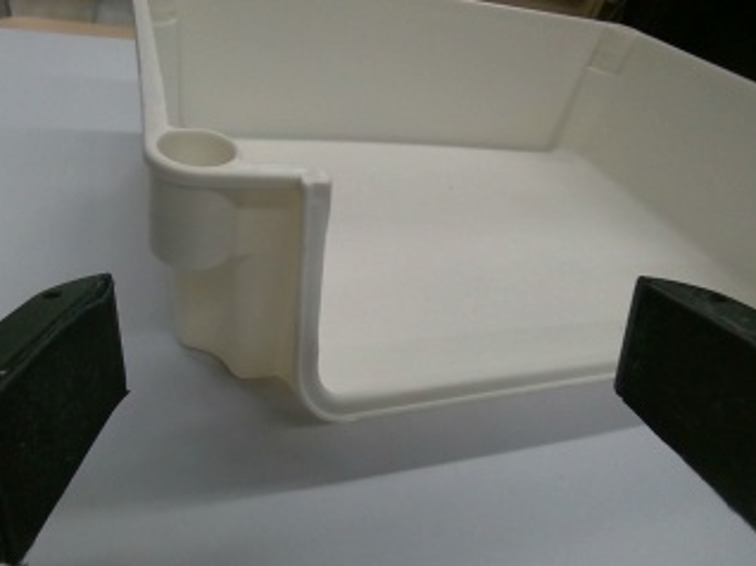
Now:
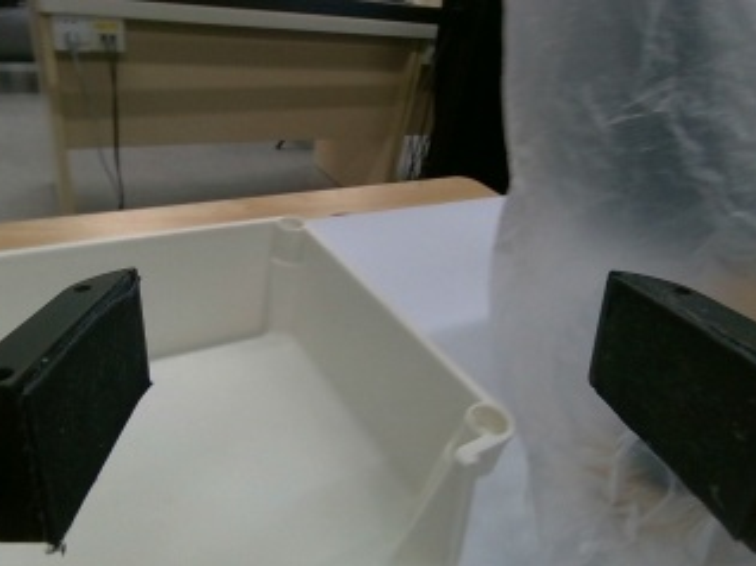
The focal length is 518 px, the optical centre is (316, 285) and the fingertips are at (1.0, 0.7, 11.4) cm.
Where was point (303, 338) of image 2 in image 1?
[600, 156]
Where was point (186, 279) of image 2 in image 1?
[492, 63]
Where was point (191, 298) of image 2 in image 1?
[493, 88]
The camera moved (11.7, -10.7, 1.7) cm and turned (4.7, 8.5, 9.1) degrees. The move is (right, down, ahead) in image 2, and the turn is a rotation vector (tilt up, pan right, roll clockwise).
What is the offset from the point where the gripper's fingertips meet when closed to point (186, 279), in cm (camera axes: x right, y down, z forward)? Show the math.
In image 1: (492, 63)
Lens distortion: small
Corrected for the turn = (492, 63) rotated by (-4.7, -8.5, -9.1) degrees = (375, 101)
Shift in x = 375 - 186 = 189 px
Pixels from centre = 375 - 316 = 59 px
Depth = (focal length · move right - pixels from centre · move ahead) / shift = (518 · 11.7 - 59 · 1.7) / 189 = (6060.6 - 100.3) / 189 = 5960.3 / 189 = 31.5 cm
Right of the camera = (x - centre x) · depth / focal length = (186 - 316) · 31.5 / 518 = -7.9 cm
Down from the camera = (y - centre y) · depth / focal length = (279 - 285) · 31.5 / 518 = -0.4 cm
From the fingertips = (right, down, depth) - fingertips = (-7.9, -0.4, 31.5) - (1.0, 0.7, 11.4) = (-8.9, -1.1, 20.1) cm
Between the fingers? no
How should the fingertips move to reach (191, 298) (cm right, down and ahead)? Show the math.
In image 1: (493, 88)
Lens distortion: small
Corrected for the turn = (493, 88) rotated by (-4.7, -8.5, -9.1) degrees = (380, 123)
Shift in x = 380 - 191 = 189 px
Pixels from centre = 380 - 316 = 64 px
Depth = (focal length · move right - pixels from centre · move ahead) / shift = (518 · 11.7 - 64 · 1.7) / 189 = (6060.6 - 108.8) / 189 = 5951.8 / 189 = 31.5 cm
Right of the camera = (x - centre x) · depth / focal length = (191 - 316) · 31.5 / 518 = -7.6 cm
Down from the camera = (y - centre y) · depth / focal length = (298 - 285) · 31.5 / 518 = 0.8 cm
From the fingertips = (right, down, depth) - fingertips = (-7.6, 0.8, 31.5) - (1.0, 0.7, 11.4) = (-8.6, 0.1, 20.1) cm
Between the fingers? no
